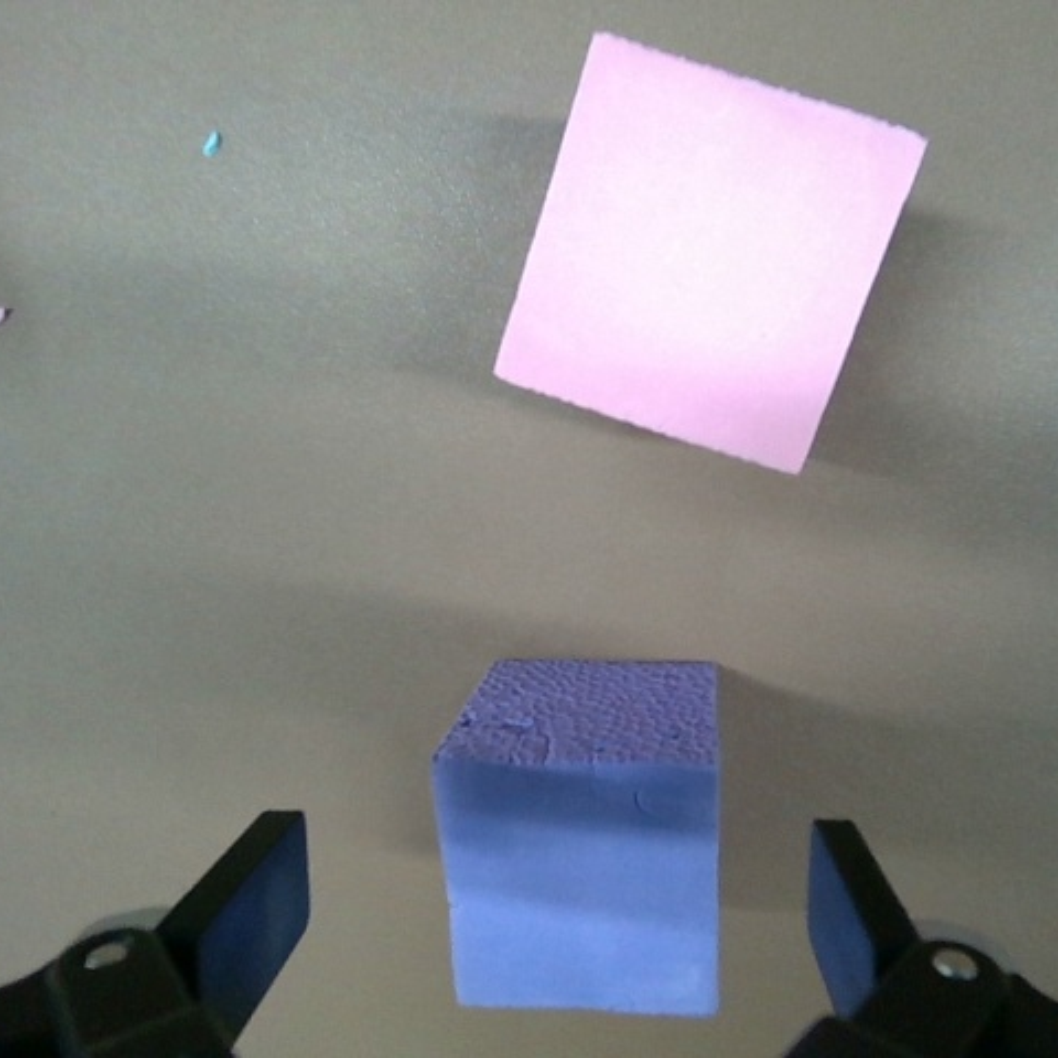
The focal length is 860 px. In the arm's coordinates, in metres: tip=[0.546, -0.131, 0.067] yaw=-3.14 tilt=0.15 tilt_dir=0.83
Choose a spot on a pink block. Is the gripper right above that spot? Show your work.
Pink block: pixel (708, 245)
Where the gripper would land: (567, 834)
Offset right in the image ~ 0.028 m
Offset up in the image ~ 0.114 m
Image right, in the arm's axes = (cos(yaw), sin(yaw)) = (cos(-3.14), sin(-3.14)) = (-1.000, -0.002)
Image up, in the arm's axes = (-sin(yaw), cos(yaw)) = (0.002, -1.000)
Move = offset right * image right + offset up * image up = 0.028 * (-1.000, -0.002) + 0.114 * (0.002, -1.000) = (-0.028, -0.114) m
New position = tip + move = (0.546, -0.131) + (-0.028, -0.114) = (0.518, -0.245) m
Distance to move = sqrt((-0.028)**2 + (-0.114)**2) = 0.117 m
Lined up (within 0.02 m)? 0.117 >= 0.02, so no
